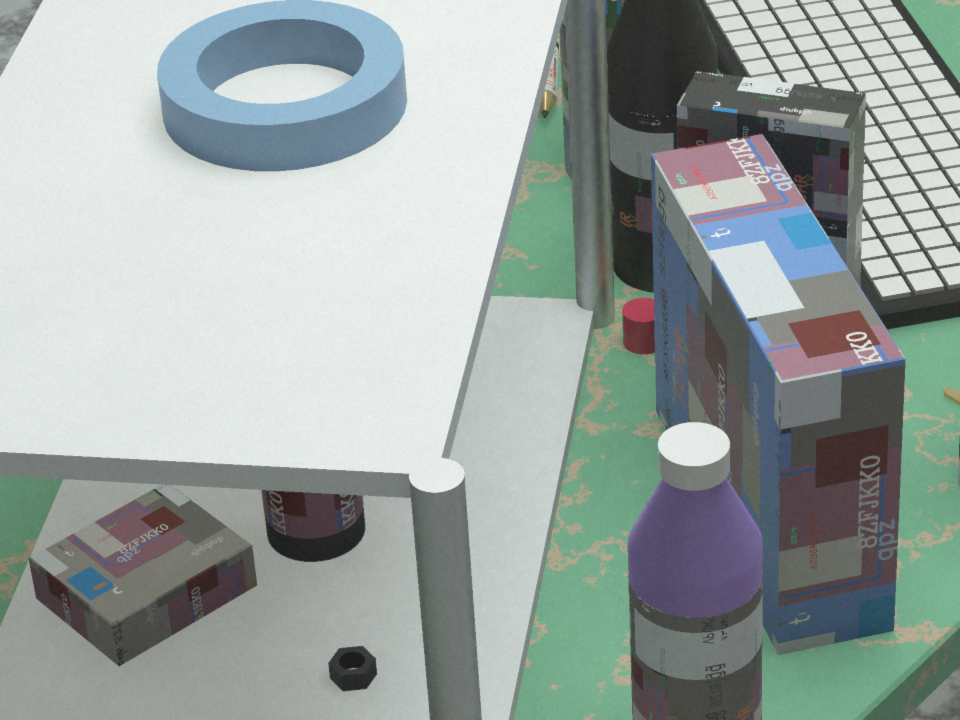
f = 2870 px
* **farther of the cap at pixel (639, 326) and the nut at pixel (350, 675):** The cap.
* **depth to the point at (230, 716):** 1.3 m.
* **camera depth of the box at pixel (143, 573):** 1.4 m.
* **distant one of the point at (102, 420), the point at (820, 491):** The point at (820, 491).
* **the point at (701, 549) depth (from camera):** 1.2 m.
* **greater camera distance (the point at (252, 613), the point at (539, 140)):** The point at (539, 140).
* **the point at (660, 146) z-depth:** 1.5 m.
